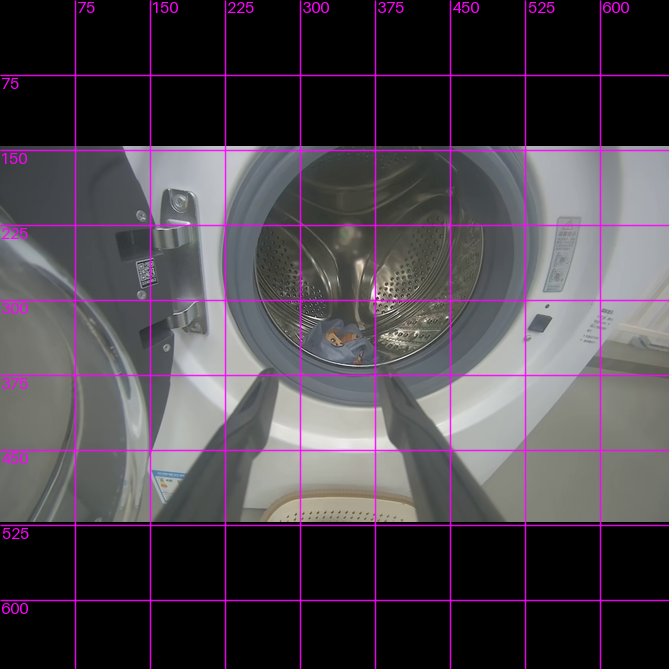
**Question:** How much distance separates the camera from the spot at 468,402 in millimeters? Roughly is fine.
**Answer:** 372 millimetres.

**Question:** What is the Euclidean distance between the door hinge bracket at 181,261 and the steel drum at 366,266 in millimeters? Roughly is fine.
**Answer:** 445 millimetres.

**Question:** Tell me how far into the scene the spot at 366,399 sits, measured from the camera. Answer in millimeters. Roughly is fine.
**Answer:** 353 millimetres.

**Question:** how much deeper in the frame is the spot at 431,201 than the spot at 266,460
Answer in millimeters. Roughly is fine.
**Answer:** 147 millimetres.

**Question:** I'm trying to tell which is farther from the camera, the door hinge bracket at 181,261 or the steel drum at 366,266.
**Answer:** The steel drum.

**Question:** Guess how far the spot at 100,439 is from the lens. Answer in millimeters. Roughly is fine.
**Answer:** 131 millimetres.

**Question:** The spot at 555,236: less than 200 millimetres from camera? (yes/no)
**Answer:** No.

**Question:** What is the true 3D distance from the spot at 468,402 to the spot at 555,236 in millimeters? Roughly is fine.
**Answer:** 231 millimetres.

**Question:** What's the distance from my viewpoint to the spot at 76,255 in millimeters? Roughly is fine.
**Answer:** 140 millimetres.

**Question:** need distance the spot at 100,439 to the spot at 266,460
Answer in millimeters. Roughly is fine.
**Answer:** 282 millimetres.

